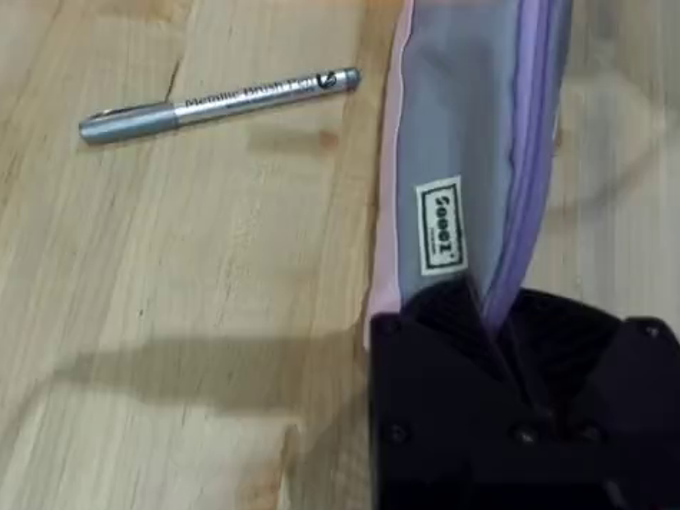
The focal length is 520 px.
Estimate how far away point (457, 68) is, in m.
0.206
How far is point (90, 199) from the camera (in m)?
0.251
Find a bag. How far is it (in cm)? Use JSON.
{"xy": [437, 225], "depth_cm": 20.1}
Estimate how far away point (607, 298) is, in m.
0.280
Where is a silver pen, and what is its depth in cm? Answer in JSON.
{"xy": [219, 103], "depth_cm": 26.8}
